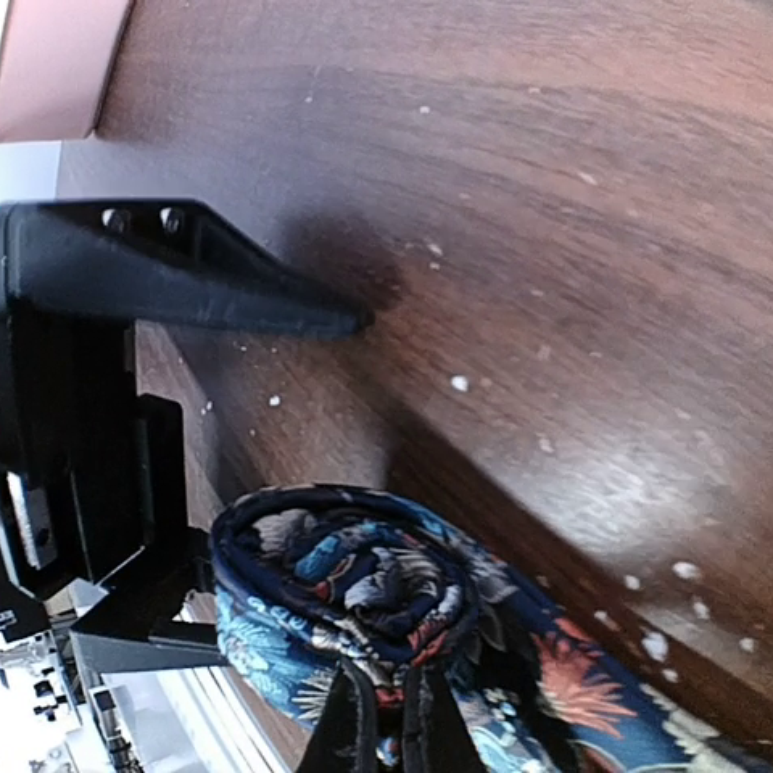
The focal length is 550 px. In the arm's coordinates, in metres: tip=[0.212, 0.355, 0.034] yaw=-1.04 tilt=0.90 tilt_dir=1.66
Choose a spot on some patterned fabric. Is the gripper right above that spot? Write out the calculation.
Patterned fabric: at (330, 572)
Spot straight below the gripper: (475, 632)
Error right in the image ≈ -0.011 m
Error up in the image ≈ 0.019 m
Image right, in the arm's axes = (cos(yaw), sin(yaw)) = (cos(-1.04), sin(-1.04)) = (0.506, -0.862)
Image up, in the arm's axes = (-sin(yaw), cos(yaw)) = (0.862, 0.506)
Move = error right × image right + error up × image up = -0.011 × (0.506, -0.862) + 0.019 × (0.862, 0.506) = (0.011, 0.019) m
Goal = tip + move = (0.212, 0.355) + (0.011, 0.019) = (0.223, 0.374) m
Length of the move = √(0.011² + 0.019²) = 0.022 m
Lined up (within 0.02 m)? 0.022 ≥ 0.02, so no
